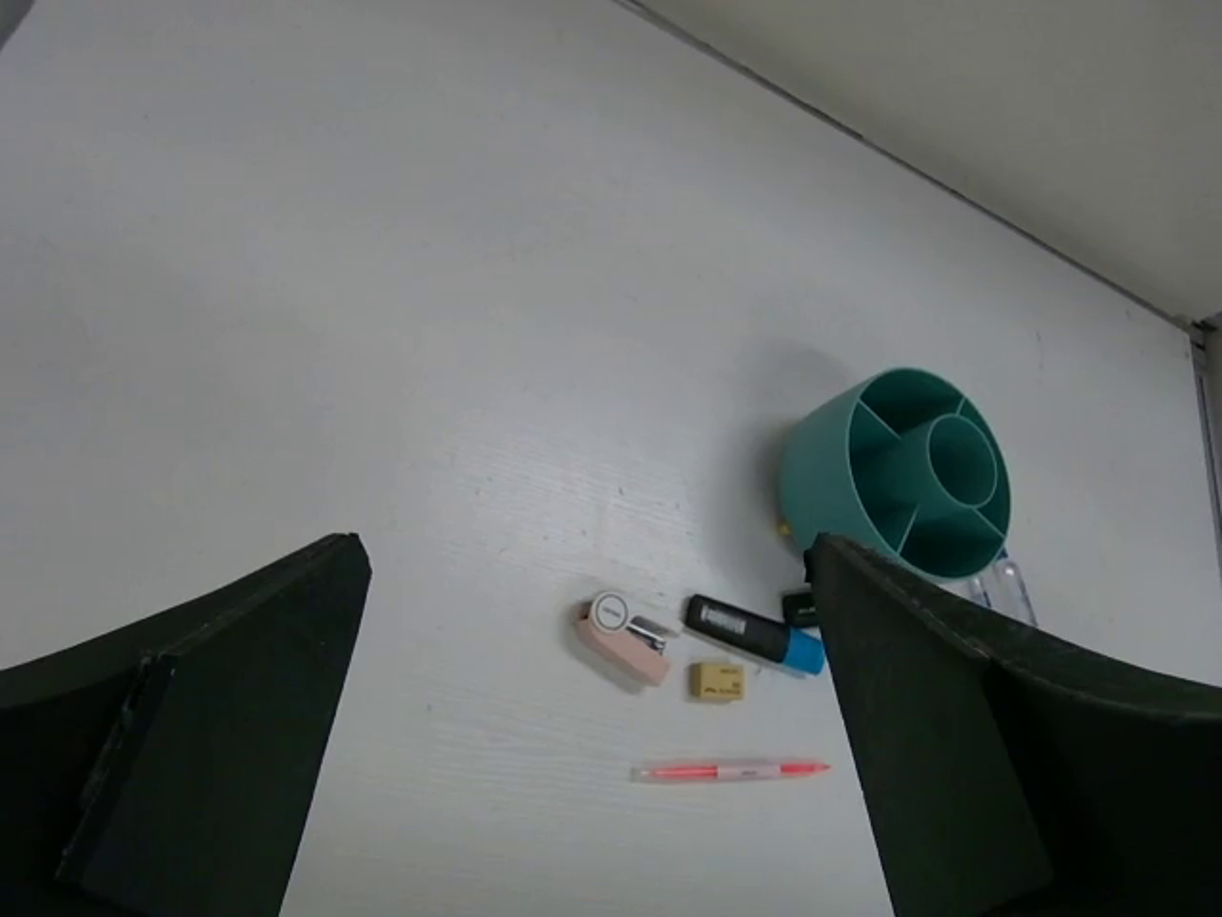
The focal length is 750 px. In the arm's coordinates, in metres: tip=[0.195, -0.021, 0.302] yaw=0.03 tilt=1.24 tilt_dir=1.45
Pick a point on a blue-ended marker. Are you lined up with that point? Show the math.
Blue-ended marker: at (766, 639)
Spot straight below the gripper: (388, 657)
Offset right in the picture ≈ 0.242 m
Offset up in the picture ≈ 0.016 m
Picture right, in the arm's axes = (cos(yaw), sin(yaw)) = (cos(0.03), sin(0.03)) = (1.000, 0.030)
Picture up, in the arm's axes = (-sin(yaw), cos(yaw)) = (-0.030, 1.000)
Move = offset right * picture right + offset up * picture up = 0.242 * (1.000, 0.030) + 0.016 * (-0.030, 1.000) = (0.242, 0.023) m
Target = tip + move = (0.195, -0.021) + (0.242, 0.023) = (0.437, 0.002) m
Distance to move = sqrt(0.242^2 + 0.023^2) = 0.243 m
Lined up (within 0.02 m)? 0.243 >= 0.02, so no
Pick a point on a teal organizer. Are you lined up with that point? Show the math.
Teal organizer: at (892, 467)
Spot straight below the gripper: (388, 657)
Offset right in the picture ≈ 0.295 m
Offset up in the picture ≈ 0.119 m
Picture right, in the arm's axes = (cos(yaw), sin(yaw)) = (cos(0.03), sin(0.03)) = (1.000, 0.030)
Picture up, in the arm's axes = (-sin(yaw), cos(yaw)) = (-0.030, 1.000)
Move = offset right * picture right + offset up * picture up = 0.295 * (1.000, 0.030) + 0.119 * (-0.030, 1.000) = (0.291, 0.128) m
Target = tip + move = (0.195, -0.021) + (0.291, 0.128) = (0.486, 0.107) m
Distance to move = sqrt(0.291^2 + 0.128^2) = 0.318 m
Lined up (within 0.02 m)? 0.318 >= 0.02, so no
